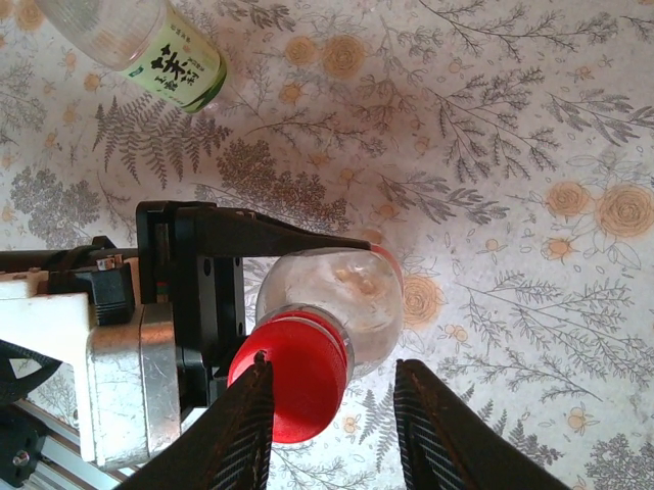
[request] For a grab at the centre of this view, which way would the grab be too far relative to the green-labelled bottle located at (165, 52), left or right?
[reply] right
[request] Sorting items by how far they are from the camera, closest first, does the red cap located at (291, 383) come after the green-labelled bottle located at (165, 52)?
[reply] no
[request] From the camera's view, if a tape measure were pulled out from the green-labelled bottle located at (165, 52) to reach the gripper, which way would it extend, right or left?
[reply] right
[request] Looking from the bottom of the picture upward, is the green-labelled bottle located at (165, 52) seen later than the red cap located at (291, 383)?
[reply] yes
